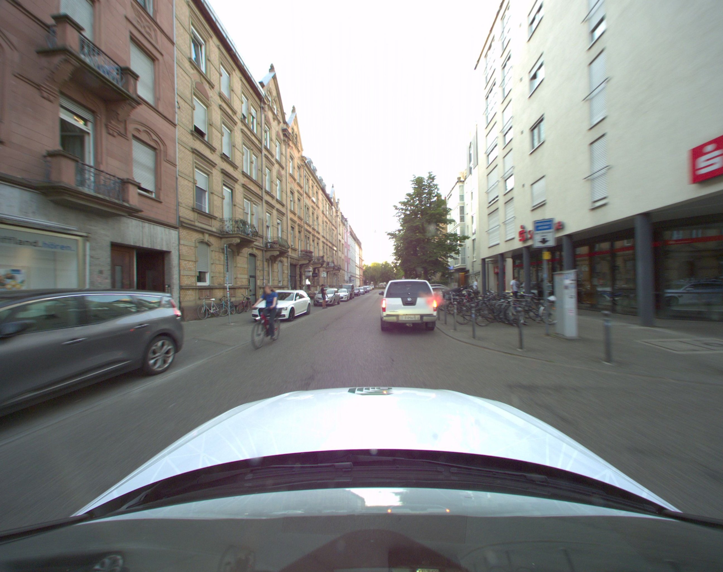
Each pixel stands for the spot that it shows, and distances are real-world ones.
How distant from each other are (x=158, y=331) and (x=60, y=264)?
6.20 meters

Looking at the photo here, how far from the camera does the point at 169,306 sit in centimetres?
564

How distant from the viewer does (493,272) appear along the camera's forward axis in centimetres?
2702

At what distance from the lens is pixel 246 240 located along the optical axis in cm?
1640

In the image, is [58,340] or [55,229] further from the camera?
[55,229]

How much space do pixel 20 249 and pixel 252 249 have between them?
37.5 ft

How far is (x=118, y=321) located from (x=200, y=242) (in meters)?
10.4

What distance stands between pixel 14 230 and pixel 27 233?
249 millimetres

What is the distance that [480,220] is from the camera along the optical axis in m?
20.3

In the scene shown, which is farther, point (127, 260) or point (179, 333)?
point (127, 260)

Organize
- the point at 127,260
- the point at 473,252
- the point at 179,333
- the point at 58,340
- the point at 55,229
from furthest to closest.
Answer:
the point at 473,252
the point at 127,260
the point at 55,229
the point at 179,333
the point at 58,340

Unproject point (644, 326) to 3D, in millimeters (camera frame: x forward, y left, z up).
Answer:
(7374, -7571, -1142)

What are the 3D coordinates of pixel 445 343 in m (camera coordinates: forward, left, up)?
(7.11, -2.08, -1.52)

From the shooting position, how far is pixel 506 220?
16200mm

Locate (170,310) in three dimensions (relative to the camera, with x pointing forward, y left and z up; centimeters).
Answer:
(554, 401, -52)

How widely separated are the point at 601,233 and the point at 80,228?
18.5 m

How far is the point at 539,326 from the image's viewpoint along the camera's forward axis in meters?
8.54

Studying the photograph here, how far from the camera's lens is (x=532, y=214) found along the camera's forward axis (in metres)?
13.3

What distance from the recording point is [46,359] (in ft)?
11.1

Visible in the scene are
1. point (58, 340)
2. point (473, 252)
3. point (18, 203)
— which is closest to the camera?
point (58, 340)

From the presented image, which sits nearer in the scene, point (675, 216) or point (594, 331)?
point (594, 331)

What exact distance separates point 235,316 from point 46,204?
835 centimetres

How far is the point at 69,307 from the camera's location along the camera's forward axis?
13.1ft
